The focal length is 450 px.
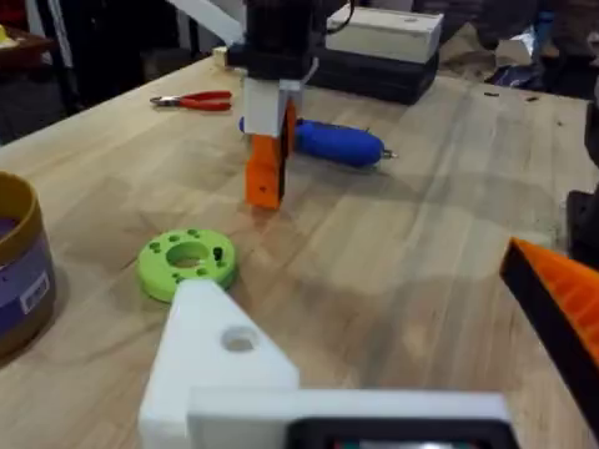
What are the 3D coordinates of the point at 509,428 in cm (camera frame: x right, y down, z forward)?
(4.9, 4.7, 10.5)

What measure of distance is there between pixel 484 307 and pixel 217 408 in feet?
1.16

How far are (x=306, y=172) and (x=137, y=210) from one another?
21.2 cm

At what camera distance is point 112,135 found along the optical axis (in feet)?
2.15

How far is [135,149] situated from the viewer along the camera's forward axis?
2.041 feet

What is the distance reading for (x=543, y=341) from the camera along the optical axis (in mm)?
189

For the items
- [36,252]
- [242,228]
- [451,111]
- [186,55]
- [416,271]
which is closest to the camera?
[36,252]

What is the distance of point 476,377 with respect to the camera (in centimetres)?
34.1

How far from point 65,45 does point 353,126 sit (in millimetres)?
2569

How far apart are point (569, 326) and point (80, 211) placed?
474 mm

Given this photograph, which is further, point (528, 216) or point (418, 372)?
point (528, 216)

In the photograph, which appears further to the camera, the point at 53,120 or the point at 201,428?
the point at 53,120

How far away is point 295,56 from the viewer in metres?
0.37

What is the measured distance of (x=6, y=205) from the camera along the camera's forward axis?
14.86 inches

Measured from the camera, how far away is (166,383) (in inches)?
4.58

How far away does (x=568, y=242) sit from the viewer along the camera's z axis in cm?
48.0

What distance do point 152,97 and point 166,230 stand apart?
394mm

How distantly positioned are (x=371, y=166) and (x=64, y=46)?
2695 mm

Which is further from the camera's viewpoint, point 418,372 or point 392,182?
point 392,182

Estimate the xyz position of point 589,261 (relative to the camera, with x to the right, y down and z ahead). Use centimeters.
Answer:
(27.4, 3.5, 43.1)

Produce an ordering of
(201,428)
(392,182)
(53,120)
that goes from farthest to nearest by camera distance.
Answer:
1. (53,120)
2. (392,182)
3. (201,428)

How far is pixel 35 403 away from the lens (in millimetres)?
309

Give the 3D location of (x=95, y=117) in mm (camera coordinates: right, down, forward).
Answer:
(-316, -165, 704)
